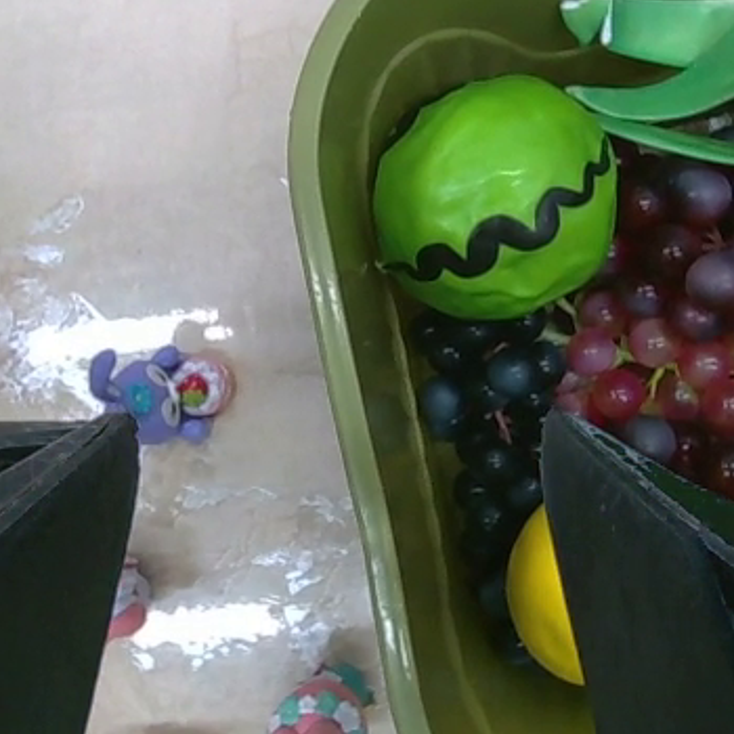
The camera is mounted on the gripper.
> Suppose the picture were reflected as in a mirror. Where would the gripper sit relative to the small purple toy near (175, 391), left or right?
left
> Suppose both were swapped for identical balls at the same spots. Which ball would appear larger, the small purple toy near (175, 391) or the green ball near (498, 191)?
the green ball
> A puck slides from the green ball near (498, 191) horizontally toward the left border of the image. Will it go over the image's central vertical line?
yes
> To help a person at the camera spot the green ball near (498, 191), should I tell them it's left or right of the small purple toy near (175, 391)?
right
